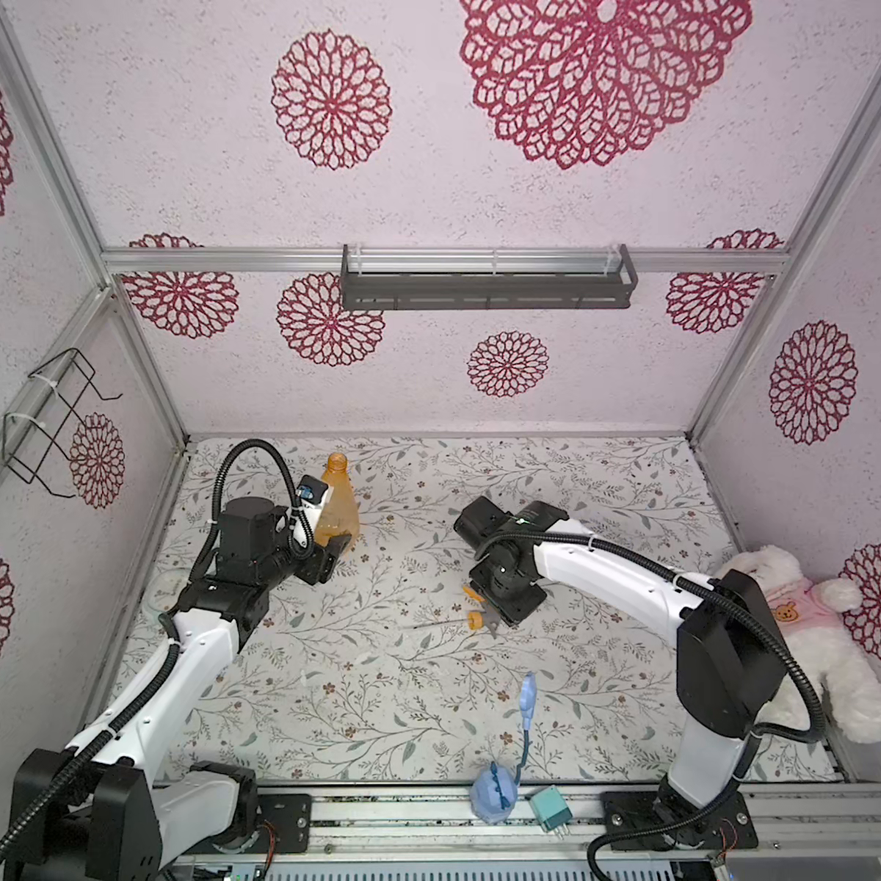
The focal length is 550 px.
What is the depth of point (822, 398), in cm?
91.2
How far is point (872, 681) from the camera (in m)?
0.783
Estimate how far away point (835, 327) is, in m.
0.882
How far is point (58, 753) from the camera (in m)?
0.424
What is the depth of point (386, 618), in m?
0.957
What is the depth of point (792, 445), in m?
0.986
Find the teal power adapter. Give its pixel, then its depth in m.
(554, 814), 0.743 m
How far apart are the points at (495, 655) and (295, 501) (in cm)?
44.7
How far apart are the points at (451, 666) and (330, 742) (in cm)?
22.2
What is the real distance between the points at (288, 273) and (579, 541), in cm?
72.3
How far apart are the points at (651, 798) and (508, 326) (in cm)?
83.1
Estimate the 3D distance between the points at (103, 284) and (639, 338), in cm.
101.0
